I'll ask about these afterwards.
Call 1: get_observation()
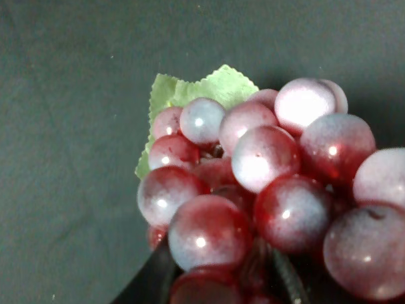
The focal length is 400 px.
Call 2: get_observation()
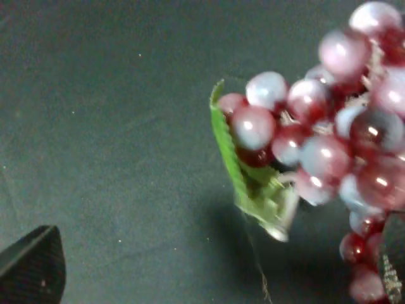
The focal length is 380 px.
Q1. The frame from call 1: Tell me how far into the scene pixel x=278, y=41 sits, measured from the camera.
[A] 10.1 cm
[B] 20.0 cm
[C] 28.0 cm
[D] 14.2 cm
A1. C

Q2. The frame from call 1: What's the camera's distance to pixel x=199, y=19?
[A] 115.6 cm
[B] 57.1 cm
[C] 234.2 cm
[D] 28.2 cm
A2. D

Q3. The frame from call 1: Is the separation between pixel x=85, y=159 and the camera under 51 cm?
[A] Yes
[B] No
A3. A

